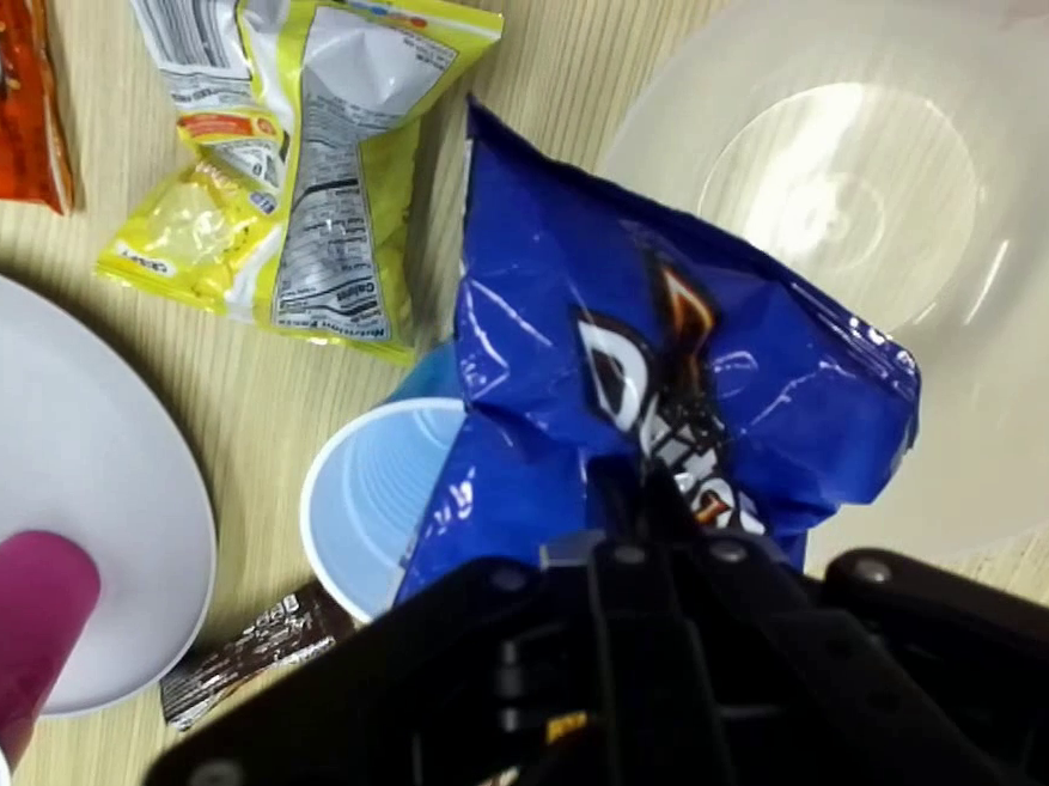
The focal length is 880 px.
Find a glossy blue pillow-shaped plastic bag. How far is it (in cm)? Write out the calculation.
Location: (657, 348)
Edges: (455, 355), (917, 423)
Span in pixels = √((917 - 455)² + (423 - 355)²) = 467 px
Actual span ≈ 8.4 cm
Depth = focal length × actual span / span in pixels = 880 × 8.4 / 467 = 15.8 cm
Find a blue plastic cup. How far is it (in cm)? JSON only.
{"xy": [374, 470], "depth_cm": 32.8}
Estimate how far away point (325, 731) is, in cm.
9.3
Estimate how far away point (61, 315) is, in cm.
39.3
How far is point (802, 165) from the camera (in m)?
0.335
